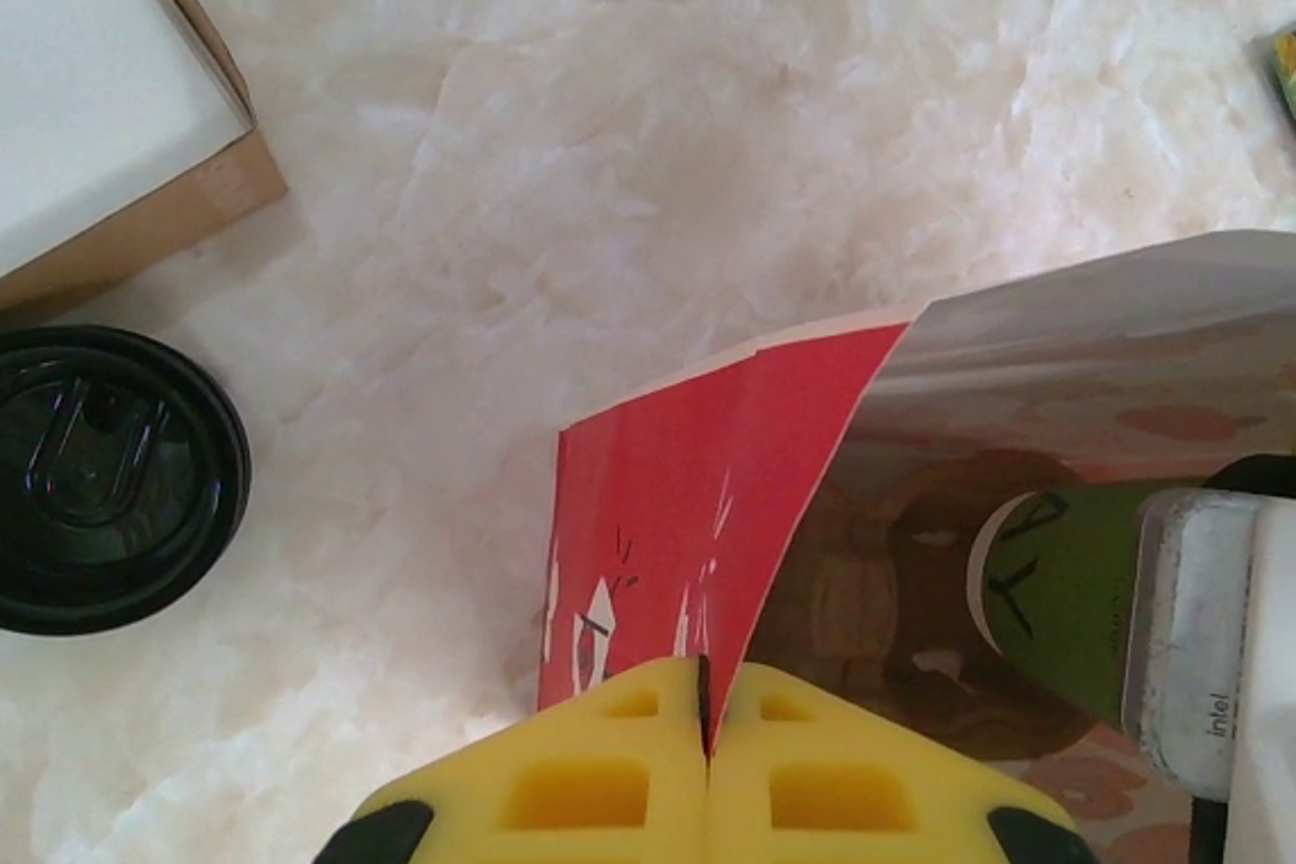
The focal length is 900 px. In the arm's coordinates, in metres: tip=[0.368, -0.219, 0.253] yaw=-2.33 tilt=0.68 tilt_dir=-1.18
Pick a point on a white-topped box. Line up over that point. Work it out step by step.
White-topped box: at (85, 82)
Going straight down, the gripper lands at: (502, 575)
Error right in the picture ≈ -0.129 m
Error up in the picture ≈ 0.145 m
Picture right, in the arm's axes = (cos(yaw), sin(yaw)) = (cos(-2.33), sin(-2.33)) = (-0.688, -0.725)
Picture up, in the arm's axes = (-sin(yaw), cos(yaw)) = (0.725, -0.688)
Move = error right × picture right + error up × picture up = -0.129 × (-0.688, -0.725) + 0.145 × (0.725, -0.688) = (0.194, -0.006) m
New position = tip + move = (0.368, -0.219) + (0.194, -0.006) = (0.562, -0.225) m
Length of the move = √(0.194² + (-0.006)²) = 0.194 m
Lined up before moving (within 0.02 m)? 0.194 ≥ 0.02, so no
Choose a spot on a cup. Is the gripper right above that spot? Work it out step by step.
Cup: at (1061, 593)
Going straight down, the gripper lands at: (502, 575)
Error right in the picture ≈ 0.132 m
Error up in the picture ≈ 0.001 m
Picture right, in the arm's axes = (cos(yaw), sin(yaw)) = (cos(-2.33), sin(-2.33)) = (-0.688, -0.725)
Picture up, in the arm's axes = (-sin(yaw), cos(yaw)) = (0.725, -0.688)
Move = error right × picture right + error up × picture up = 0.132 × (-0.688, -0.725) + 0.001 × (0.725, -0.688) = (-0.090, -0.096) m
New position = tip + move = (0.368, -0.219) + (-0.090, -0.096) = (0.278, -0.315) m
Length of the move = √((-0.090)² + (-0.096)²) = 0.132 m
Lined up (within 0.02 m)? 0.132 ≥ 0.02, so no
